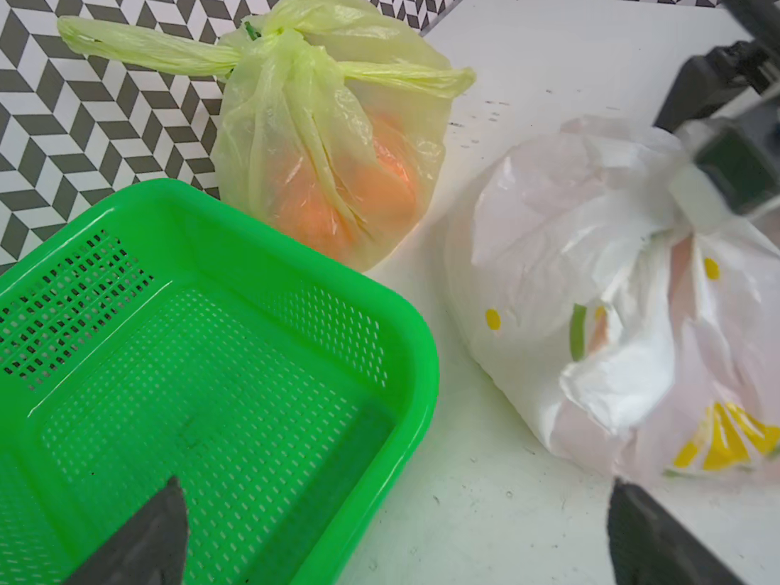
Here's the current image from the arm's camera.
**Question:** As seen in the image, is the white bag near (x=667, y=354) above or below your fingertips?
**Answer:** above

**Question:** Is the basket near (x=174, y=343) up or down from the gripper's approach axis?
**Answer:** down

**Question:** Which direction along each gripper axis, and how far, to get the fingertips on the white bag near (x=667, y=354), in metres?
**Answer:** right 0.144 m, down 0.069 m, forward 0.119 m

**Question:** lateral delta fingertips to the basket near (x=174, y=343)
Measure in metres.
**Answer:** left 0.178 m

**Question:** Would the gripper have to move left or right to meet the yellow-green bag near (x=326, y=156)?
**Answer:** left

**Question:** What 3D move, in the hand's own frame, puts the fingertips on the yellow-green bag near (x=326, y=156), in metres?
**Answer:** left 0.035 m, down 0.039 m, forward 0.302 m

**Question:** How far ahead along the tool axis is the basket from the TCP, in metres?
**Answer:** 0.278 m

